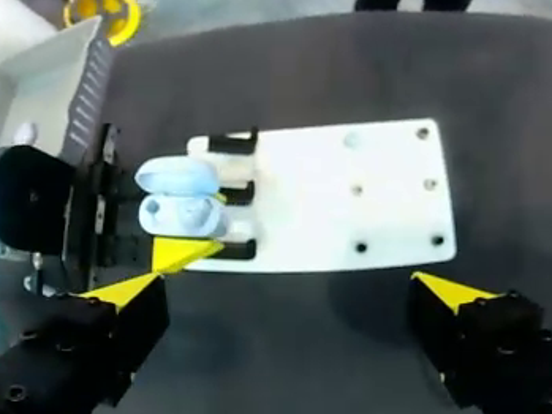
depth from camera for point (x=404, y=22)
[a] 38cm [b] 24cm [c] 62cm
a
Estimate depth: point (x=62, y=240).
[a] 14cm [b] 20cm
b
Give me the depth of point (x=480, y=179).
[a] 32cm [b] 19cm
a
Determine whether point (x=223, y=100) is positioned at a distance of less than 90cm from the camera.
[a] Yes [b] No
a
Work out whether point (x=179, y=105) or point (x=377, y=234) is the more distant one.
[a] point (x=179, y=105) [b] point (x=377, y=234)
a
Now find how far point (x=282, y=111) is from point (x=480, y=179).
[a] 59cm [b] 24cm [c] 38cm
b
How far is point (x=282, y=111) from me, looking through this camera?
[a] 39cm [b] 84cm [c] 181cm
a
